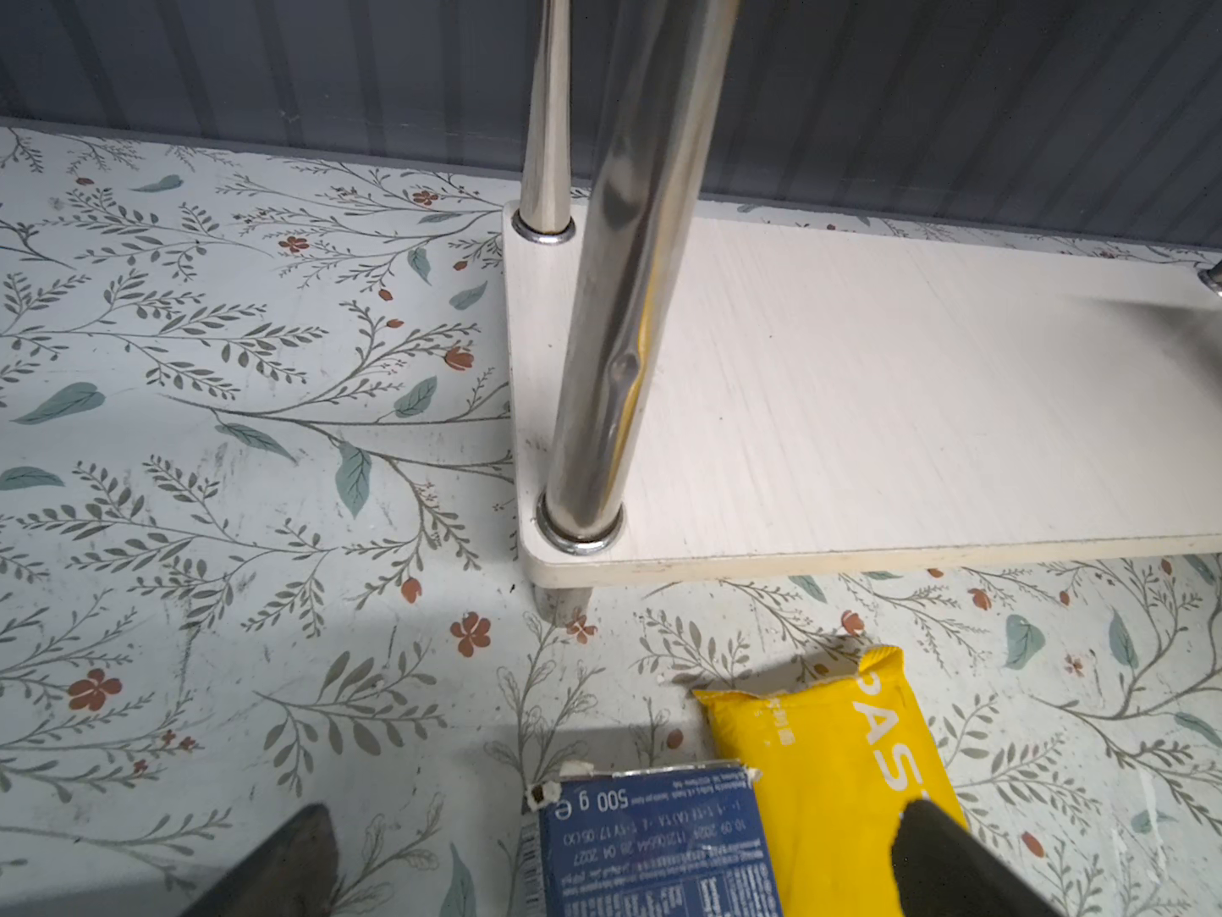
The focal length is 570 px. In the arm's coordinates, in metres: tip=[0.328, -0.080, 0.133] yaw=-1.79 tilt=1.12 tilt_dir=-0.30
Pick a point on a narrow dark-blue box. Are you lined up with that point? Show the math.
Narrow dark-blue box: at (664, 898)
Going straight down, the gripper lands at: (564, 886)
Error right in the picture ≈ 0.029 m
Error up in the picture ≈ -0.002 m
Picture right, in the arm's axes = (cos(yaw), sin(yaw)) = (cos(-1.79), sin(-1.79)) = (-0.217, -0.976)
Picture up, in the arm's axes = (-sin(yaw), cos(yaw)) = (0.976, -0.217)
Move = error right × picture right + error up × picture up = 0.029 × (-0.217, -0.976) + (-0.002) × (0.976, -0.217) = (-0.008, -0.028) m
Goal = tip + move = (0.328, -0.080) + (-0.008, -0.028) = (0.320, -0.108) m
Distance to move = √((-0.008)² + (-0.028)²) = 0.029 m
Lined up (within 0.02 m)? 0.029 ≥ 0.02, so no
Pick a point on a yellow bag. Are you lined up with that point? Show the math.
Yellow bag: at (832, 791)
Going straight down, the gripper lands at: (564, 886)
Error right in the picture ≈ 0.092 m
Error up in the picture ≈ 0.029 m
Picture right, in the arm's axes = (cos(yaw), sin(yaw)) = (cos(-1.79), sin(-1.79)) = (-0.217, -0.976)
Picture up, in the arm's axes = (-sin(yaw), cos(yaw)) = (0.976, -0.217)
Move = error right × picture right + error up × picture up = 0.092 × (-0.217, -0.976) + 0.029 × (0.976, -0.217) = (0.008, -0.096) m
Goal = tip + move = (0.328, -0.080) + (0.008, -0.096) = (0.336, -0.176) m
Distance to move = √(0.008² + (-0.096)²) = 0.096 m
Lined up (within 0.02 m)? 0.096 ≥ 0.02, so no
